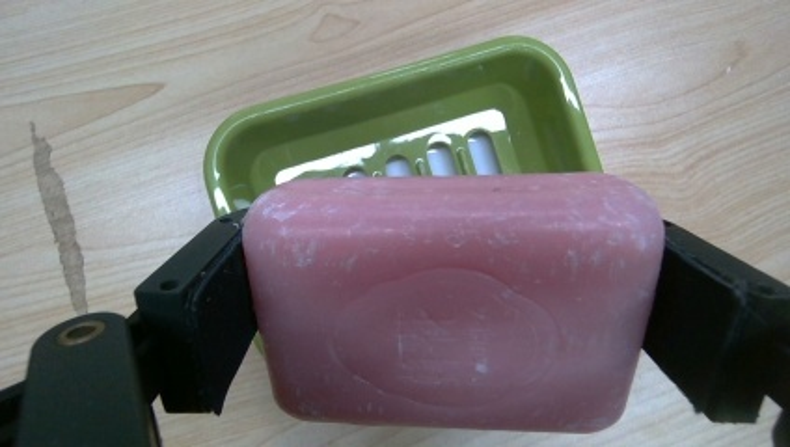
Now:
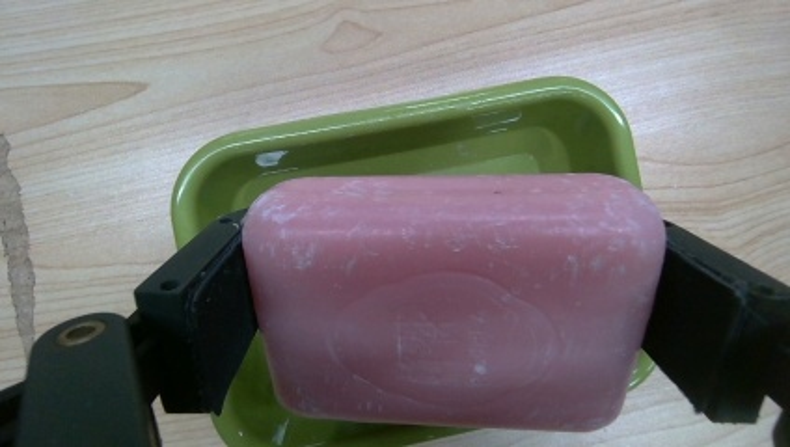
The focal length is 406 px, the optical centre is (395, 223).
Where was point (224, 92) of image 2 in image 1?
[231, 84]
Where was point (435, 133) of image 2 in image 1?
[413, 94]
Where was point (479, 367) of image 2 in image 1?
moved
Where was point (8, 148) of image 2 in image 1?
[49, 149]
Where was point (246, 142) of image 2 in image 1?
[259, 113]
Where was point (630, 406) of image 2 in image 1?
hidden
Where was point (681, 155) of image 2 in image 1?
[624, 99]
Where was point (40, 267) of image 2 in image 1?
[86, 249]
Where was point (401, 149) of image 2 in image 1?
[387, 113]
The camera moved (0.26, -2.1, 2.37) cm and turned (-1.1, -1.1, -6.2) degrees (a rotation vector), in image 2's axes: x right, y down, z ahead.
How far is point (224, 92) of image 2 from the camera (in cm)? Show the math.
Same point in image 1: (231, 84)
Lens distortion: small
Corrected for the turn = (231, 84) rotated by (1.1, 1.1, 6.2) degrees = (255, 60)
Shift in y = 60 - 92 = -32 px
Pixels from centre = 60 - 223 = -163 px
Depth = (focal length × move down - pixels from centre × move ahead) / shift = (406 × (-2.1) - (-163) × 2.37) / (-32) = (-852.6 - (-386.31)) / (-32) = -466.29 / (-32) = 14.6 cm
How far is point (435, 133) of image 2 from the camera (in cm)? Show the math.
Same point in image 1: (413, 94)
Lens distortion: small
Corrected for the turn = (413, 94) rotated by (1.1, 1.1, 6.2) degrees = (435, 88)
Shift in y = 88 - 133 = -45 px
Pixels from centre = 88 - 223 = -135 px
Depth = (focal length × move down - pixels from centre × move ahead) / shift = (406 × (-2.1) - (-135) × 2.37) / (-45) = (-852.6 - (-319.95)) / (-45) = -532.65 / (-45) = 11.8 cm
